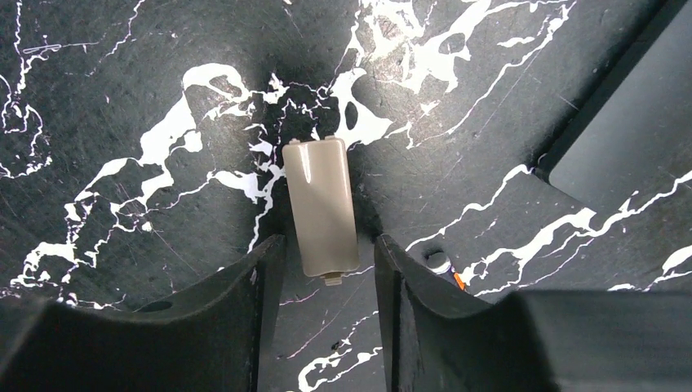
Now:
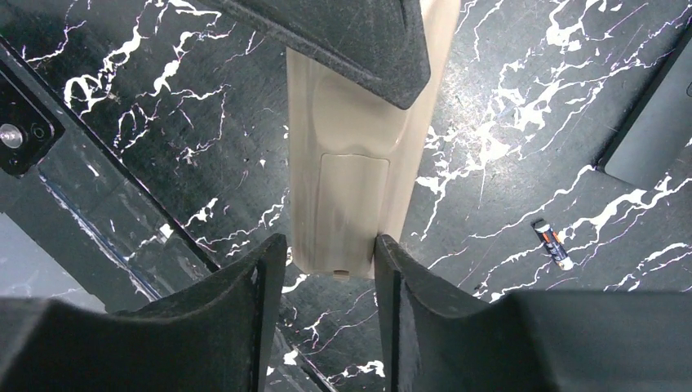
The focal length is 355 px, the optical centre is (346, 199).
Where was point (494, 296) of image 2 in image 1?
[364, 355]
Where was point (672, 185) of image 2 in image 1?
[635, 204]
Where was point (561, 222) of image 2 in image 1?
[469, 254]
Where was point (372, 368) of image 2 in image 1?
out of view
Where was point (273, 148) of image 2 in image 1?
out of view
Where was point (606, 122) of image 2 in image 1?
[562, 90]
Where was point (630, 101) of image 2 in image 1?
[607, 53]
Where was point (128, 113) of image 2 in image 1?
out of view
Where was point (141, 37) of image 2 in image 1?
out of view
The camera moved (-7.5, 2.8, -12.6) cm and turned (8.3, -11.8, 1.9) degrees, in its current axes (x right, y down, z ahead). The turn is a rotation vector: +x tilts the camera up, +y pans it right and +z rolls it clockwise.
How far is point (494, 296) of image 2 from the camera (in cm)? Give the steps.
In image 1: (364, 355)
Lens distortion: small
Corrected for the turn = (364, 355) rotated by (-8.3, 11.8, -1.9) degrees = (451, 426)
Parallax in y = 426 - 296 = 130 px
Pixels from centre = 426 - 199 = 227 px
Depth = (focal length · move down - pixels from centre · move ahead) / parallax = (355 · 2.8 - 227 · (-12.6)) / 130 = (994 - (-2860.2)) / 130 = 3854.2 / 130 = 29.6 cm
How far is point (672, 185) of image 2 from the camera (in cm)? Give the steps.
In image 1: (635, 204)
Lens distortion: small
Corrected for the turn = (635, 204) rotated by (-8.3, 11.8, -1.9) degrees = (790, 250)
Parallax in x = 790 - 672 = 118 px
Pixels from centre = 790 - 346 = 444 px
Depth = (focal length · move right - pixels from centre · move ahead) / parallax = (355 · (-7.5) - 444 · (-12.6)) / 118 = (-2662.5 - (-5594.4)) / 118 = 2931.9 / 118 = 24.8 cm
